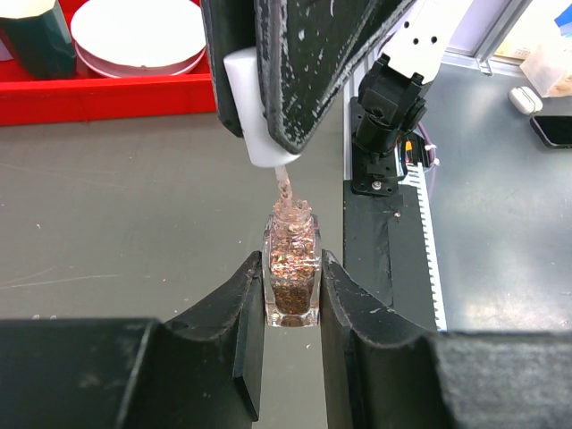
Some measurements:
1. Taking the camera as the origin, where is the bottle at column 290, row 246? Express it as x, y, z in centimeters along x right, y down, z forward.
(0.0, 1.1, 11.8)
